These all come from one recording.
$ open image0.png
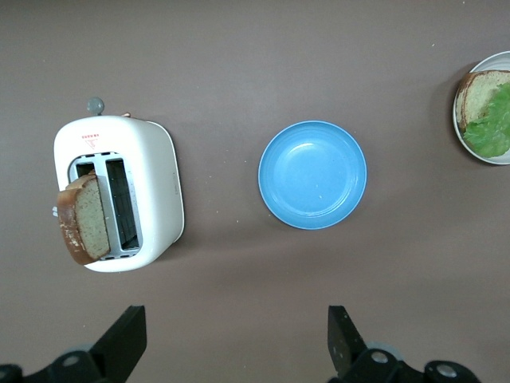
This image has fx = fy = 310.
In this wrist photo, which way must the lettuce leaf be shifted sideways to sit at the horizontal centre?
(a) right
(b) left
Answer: b
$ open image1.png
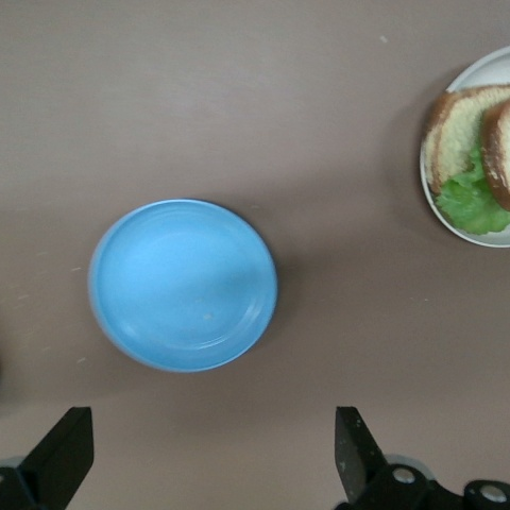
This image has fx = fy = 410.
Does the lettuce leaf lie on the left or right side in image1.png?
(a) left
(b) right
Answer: b
